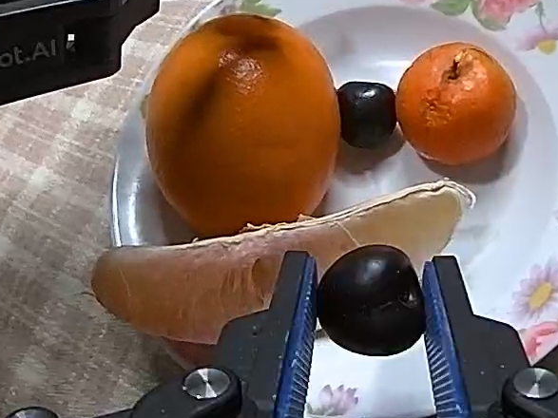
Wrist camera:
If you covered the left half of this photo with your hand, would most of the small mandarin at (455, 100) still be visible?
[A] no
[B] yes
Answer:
[B]
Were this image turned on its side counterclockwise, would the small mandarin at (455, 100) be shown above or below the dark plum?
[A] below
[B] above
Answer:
[B]
